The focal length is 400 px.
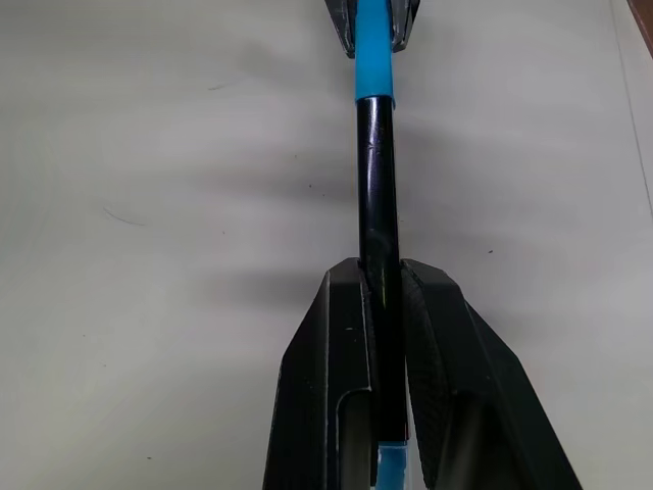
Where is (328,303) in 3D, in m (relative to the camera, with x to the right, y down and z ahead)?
(0.001, 0.011, 0.074)

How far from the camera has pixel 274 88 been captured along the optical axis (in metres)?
0.18

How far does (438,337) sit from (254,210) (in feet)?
0.39

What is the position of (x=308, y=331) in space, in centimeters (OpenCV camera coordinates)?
(-0.2, 1.5, 7.0)

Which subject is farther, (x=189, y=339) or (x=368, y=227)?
(x=189, y=339)

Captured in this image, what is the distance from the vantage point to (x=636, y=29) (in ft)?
0.95

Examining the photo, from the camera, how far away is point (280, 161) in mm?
177

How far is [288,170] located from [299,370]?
0.414 feet

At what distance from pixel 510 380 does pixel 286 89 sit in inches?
6.40

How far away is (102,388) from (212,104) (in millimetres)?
121

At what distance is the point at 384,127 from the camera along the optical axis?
10.1cm

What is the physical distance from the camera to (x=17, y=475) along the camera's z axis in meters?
0.13

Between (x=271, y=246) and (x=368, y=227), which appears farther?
(x=271, y=246)

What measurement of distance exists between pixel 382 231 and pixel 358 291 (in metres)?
0.02

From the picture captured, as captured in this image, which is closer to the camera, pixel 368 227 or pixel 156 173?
pixel 368 227

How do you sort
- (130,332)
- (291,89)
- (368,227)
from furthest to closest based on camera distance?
(291,89)
(130,332)
(368,227)

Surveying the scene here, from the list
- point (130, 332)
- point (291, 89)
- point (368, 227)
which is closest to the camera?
point (368, 227)

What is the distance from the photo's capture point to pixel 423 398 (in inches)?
2.77

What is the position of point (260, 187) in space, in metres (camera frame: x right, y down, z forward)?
(-0.026, -0.025, 0.173)

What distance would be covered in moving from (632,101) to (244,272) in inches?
11.29

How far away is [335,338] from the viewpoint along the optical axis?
0.07 m

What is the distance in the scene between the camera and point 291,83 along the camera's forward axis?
0.617ft

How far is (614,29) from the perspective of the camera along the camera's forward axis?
11.25 inches
